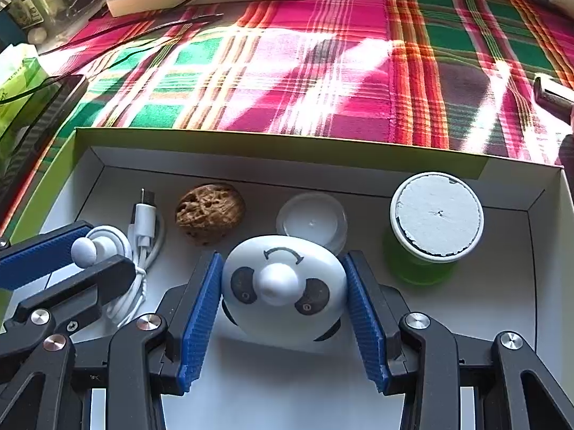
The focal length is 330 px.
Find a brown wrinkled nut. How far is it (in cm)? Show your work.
Pixel: (208, 212)
Edges: (184, 232), (234, 189)
Apparent span = √((234 − 184)² + (232 − 189)²) = 66 px
True span ≈ 2.7 cm
Depth = focal length × true span / apparent span = 330 × 2.7 / 66 = 13.5 cm
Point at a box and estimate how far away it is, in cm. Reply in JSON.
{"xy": [306, 414], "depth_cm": 9.6}
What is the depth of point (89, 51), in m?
0.292
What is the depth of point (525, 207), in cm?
12.0
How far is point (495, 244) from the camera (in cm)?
11.8
